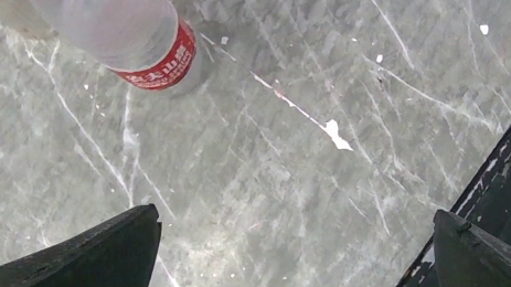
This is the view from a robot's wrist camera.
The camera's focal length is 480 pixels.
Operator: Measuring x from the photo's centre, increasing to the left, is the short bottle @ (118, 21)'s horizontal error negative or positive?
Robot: positive
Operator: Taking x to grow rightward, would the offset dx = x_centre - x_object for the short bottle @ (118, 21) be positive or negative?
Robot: positive
